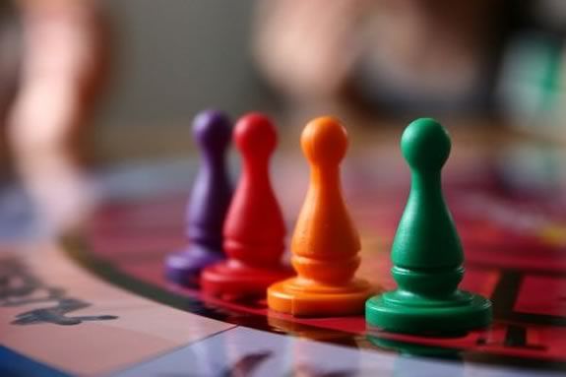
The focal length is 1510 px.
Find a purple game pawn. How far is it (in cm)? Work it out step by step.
Position in the image: (205, 201)
Opposite edges: (191, 283), (220, 112)
Span in the image = √((220 - 191)² + (283 - 112)²) = 173 px
Actual span ≈ 2.6 cm
Distance from the camera = focal length × actual span / span in the image = 1510 × 2.6 / 173 = 22.7 cm
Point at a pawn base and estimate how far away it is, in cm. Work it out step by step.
Position in the image: (428, 313)
Opposite edges: (365, 312), (490, 313)
Span in the image = √((490 - 365)² + (313 - 312)²) = 125 px
Actual span ≈ 1.5 cm
Distance from the camera = focal length × actual span / span in the image = 1510 × 1.5 / 125 = 18.1 cm
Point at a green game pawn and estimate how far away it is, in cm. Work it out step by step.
Position in the image: (426, 250)
Opposite edges: (424, 118), (428, 333)
Span in the image = √((428 - 424)² + (333 - 118)²) = 215 px
Actual span ≈ 2.6 cm
Distance from the camera = focal length × actual span / span in the image = 1510 × 2.6 / 215 = 18.3 cm
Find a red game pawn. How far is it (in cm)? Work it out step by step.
Position in the image: (250, 221)
Opposite edges: (242, 296), (262, 115)
Span in the image = √((262 - 242)² + (296 - 115)²) = 182 px
Actual span ≈ 2.6 cm
Distance from the camera = focal length × actual span / span in the image = 1510 × 2.6 / 182 = 21.6 cm
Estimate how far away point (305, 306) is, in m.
0.193
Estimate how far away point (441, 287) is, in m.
0.184
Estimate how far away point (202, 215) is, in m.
0.223
